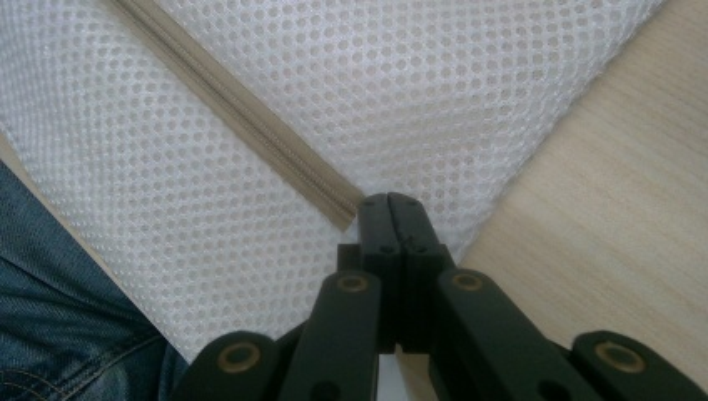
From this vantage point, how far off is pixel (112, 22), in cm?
It's roughly 12.5cm from the lens.
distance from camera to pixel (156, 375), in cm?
21.4cm from the camera.
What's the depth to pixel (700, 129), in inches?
Maybe 3.7in.
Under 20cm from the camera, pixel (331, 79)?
yes
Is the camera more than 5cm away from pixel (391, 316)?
yes
